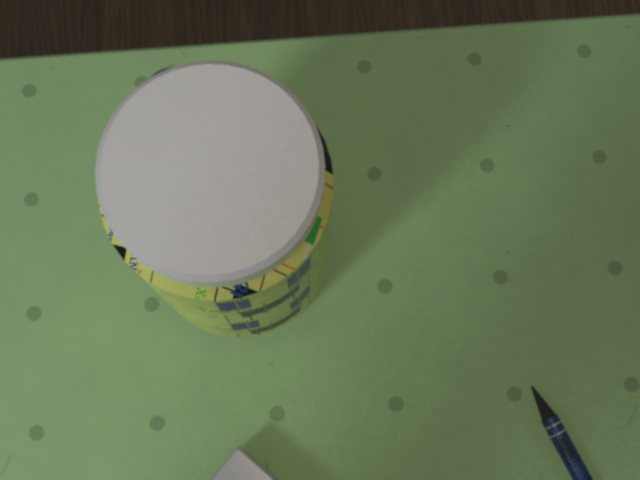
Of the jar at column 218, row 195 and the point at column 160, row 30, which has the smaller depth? The jar at column 218, row 195
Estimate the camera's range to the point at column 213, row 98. 30.5 centimetres
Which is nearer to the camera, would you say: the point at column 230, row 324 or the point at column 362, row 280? The point at column 230, row 324
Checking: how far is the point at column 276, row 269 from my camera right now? 31.2 centimetres
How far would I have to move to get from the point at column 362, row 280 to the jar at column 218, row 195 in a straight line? 15.4 centimetres
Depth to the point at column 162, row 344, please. 43.4 centimetres
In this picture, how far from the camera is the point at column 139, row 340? 43.4 centimetres
